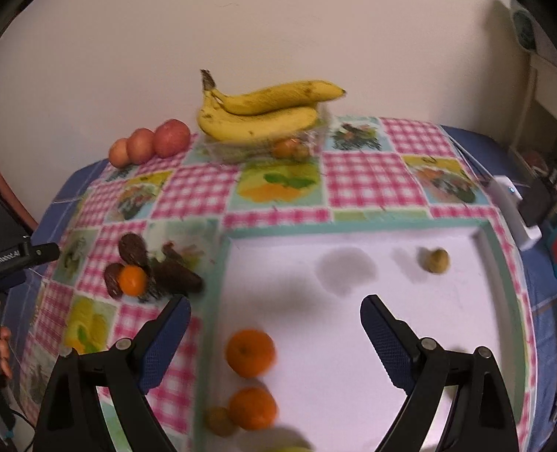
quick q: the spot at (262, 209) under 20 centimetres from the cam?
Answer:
No.
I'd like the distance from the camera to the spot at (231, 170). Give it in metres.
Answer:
Maybe 0.33 metres.
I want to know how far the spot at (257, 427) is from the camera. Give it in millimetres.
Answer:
The spot at (257, 427) sits about 113 millimetres away.
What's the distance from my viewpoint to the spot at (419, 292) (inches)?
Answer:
The spot at (419, 292) sits about 7 inches away.
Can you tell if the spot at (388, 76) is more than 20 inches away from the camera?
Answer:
No.
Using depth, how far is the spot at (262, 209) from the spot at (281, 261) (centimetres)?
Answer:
About 7 centimetres apart.
